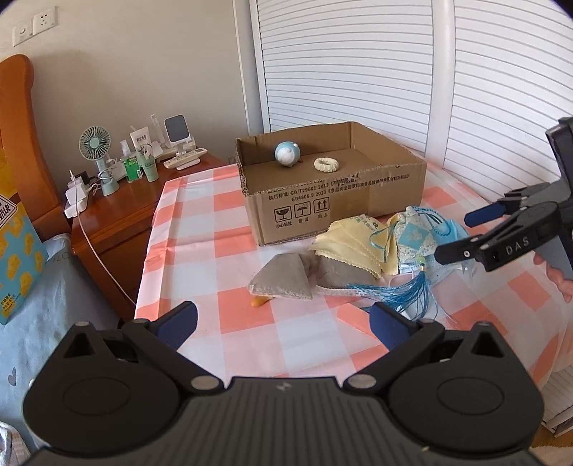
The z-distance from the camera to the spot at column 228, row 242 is 347 millimetres.
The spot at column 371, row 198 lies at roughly 328 millimetres from the camera.
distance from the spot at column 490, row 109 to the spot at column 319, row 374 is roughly 532 millimetres
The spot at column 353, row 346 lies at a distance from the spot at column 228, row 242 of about 207 millimetres.
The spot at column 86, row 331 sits 69 millimetres from the camera.
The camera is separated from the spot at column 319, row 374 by 203 millimetres.
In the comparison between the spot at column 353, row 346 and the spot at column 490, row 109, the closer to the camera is the spot at column 353, row 346.
